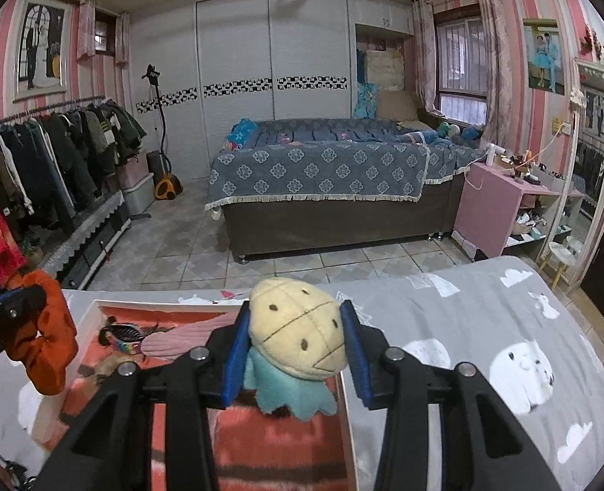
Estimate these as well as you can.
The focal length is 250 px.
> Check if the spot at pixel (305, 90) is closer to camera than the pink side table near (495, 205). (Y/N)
N.
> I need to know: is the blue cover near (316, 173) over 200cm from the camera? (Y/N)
N.
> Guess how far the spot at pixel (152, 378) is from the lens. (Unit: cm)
6
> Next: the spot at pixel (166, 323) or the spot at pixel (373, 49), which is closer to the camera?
spot at pixel (166, 323)
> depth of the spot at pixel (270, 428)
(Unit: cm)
18
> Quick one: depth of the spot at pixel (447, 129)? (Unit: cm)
231
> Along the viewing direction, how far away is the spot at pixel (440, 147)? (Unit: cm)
140
